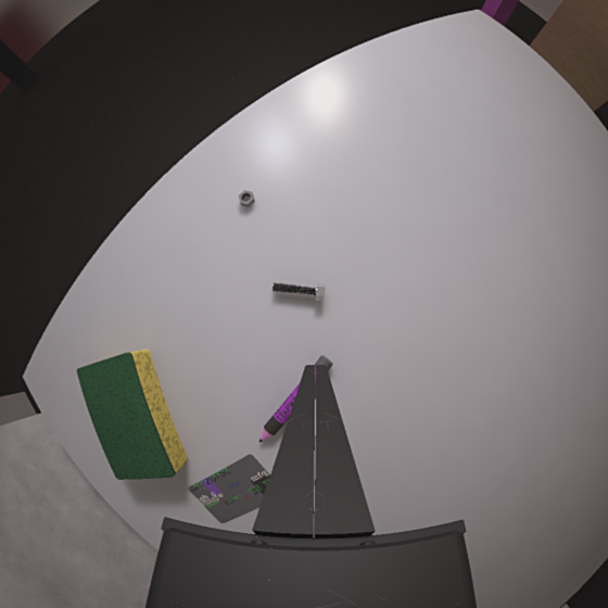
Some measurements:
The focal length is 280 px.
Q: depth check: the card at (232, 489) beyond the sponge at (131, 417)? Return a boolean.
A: true
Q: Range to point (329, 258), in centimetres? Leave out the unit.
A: 23.1
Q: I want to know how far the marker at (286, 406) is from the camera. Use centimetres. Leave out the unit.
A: 21.3
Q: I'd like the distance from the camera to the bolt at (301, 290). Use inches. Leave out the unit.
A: 8.7
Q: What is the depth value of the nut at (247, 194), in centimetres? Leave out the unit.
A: 23.4
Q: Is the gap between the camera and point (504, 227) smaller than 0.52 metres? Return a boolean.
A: true
